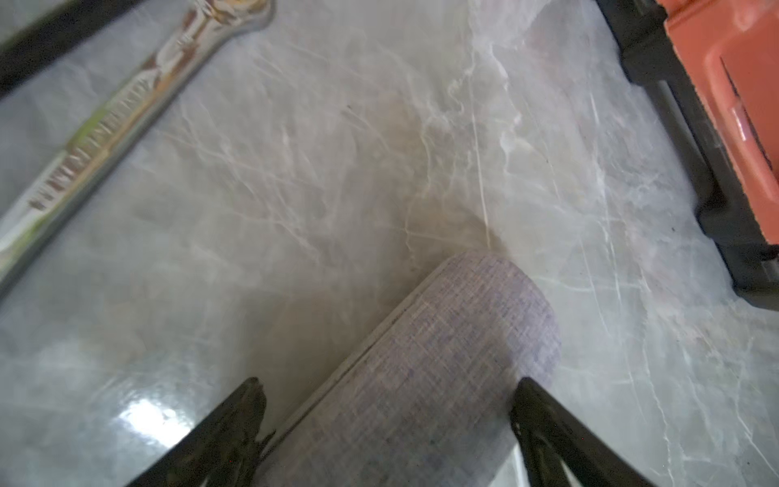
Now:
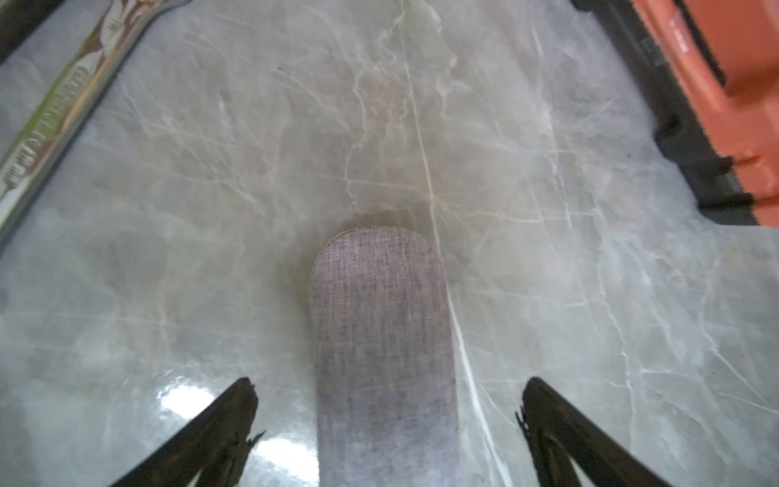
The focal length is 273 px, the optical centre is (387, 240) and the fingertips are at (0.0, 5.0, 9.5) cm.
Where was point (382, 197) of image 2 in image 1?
[441, 253]
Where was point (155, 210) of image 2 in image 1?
[199, 248]
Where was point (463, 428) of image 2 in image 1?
out of view
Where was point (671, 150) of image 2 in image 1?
[714, 229]
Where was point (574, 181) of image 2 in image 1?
[623, 251]
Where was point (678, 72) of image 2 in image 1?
[734, 157]
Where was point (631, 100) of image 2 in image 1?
[675, 174]
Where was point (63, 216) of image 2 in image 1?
[94, 247]
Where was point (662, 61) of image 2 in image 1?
[718, 144]
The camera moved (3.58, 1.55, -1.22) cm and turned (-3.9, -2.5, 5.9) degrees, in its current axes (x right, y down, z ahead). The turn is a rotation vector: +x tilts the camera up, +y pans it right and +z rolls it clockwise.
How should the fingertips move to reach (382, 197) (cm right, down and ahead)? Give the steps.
Same point in image 1: (441, 253)
Lens distortion: small
Without the rotation = (441, 253) rotated by (3.9, 2.5, -5.9) degrees = (454, 228)
Disparity in x = 454 − 382 = 72 px
Pixels from centre = 454 − 387 = 67 px
Depth = (focal length × move right − pixels from centre × move ahead) / disparity = (273 × 3.58 − 67 × (-1.22)) / 72 = (977.34 − (-81.74)) / 72 = 1059.08 / 72 = 14.7 cm
Right of the camera = (x − centre x) × depth / focal length = (382 − 387) × 14.7 / 273 = -0.3 cm
Down from the camera = (y − centre y) × depth / focal length = (197 − 240) × 14.7 / 273 = -2.3 cm
From the fingertips = (right, down, depth) − fingertips = (-0.3, -2.3, 14.7) − (0.0, 5.0, 9.5) = (-0.3, -7.3, 5.2) cm
Between the fingers? no
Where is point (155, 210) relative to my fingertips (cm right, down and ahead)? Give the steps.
Same point in image 1: (199, 248)
Lens distortion: small
Without the rotation = (199, 248) rotated by (3.9, 2.5, -5.9) degrees = (217, 248)
Disparity in x = 217 − 155 = 62 px
Pixels from centre = 217 − 387 = -170 px
Depth = (focal length × move right − pixels from centre × move ahead) / disparity = (273 × 3.58 − (-170) × (-1.22)) / 62 = (977.34 − 207.4) / 62 = 769.94 / 62 = 12.4 cm
Right of the camera = (x − centre x) × depth / focal length = (155 − 387) × 12.4 / 273 = -10.5 cm
Down from the camera = (y − centre y) × depth / focal length = (210 − 240) × 12.4 / 273 = -1.4 cm
From the fingertips = (right, down, depth) − fingertips = (-10.5, -1.4, 12.4) − (0.0, 5.0, 9.5) = (-10.5, -6.4, 2.9) cm
Between the fingers? no
